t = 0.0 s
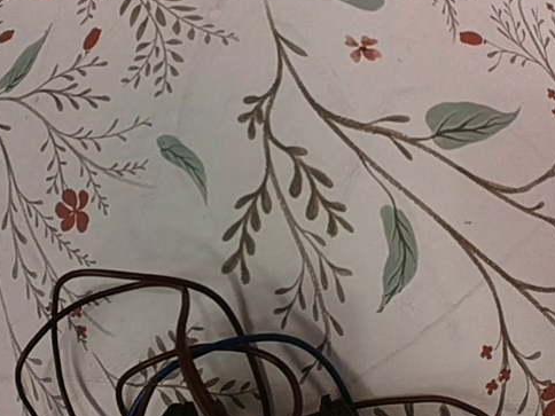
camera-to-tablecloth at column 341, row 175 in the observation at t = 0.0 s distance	0.11m
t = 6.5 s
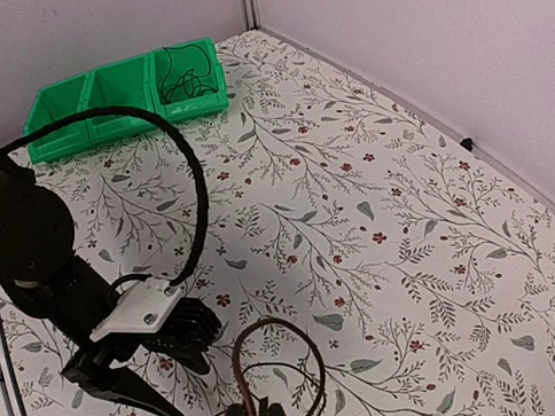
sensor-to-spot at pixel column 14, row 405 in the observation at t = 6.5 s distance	0.35m
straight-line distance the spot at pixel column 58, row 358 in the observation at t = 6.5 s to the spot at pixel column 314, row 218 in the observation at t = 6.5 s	0.36m
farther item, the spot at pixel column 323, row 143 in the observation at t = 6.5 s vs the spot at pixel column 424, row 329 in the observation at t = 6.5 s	The spot at pixel column 323, row 143 in the observation at t = 6.5 s
